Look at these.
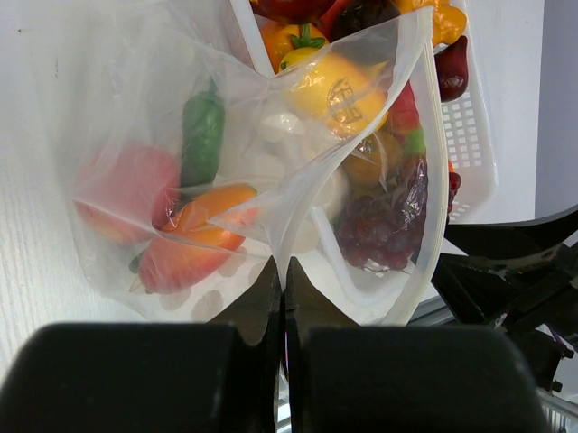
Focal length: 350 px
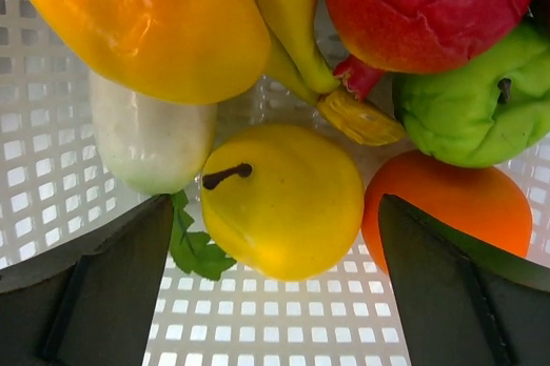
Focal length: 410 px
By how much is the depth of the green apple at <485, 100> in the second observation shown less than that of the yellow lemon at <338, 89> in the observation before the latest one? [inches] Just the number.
4.4
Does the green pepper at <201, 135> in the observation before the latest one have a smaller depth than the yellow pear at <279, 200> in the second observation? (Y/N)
N.
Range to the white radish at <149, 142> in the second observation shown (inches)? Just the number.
6.8
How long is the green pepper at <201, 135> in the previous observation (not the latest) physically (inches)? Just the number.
3.2
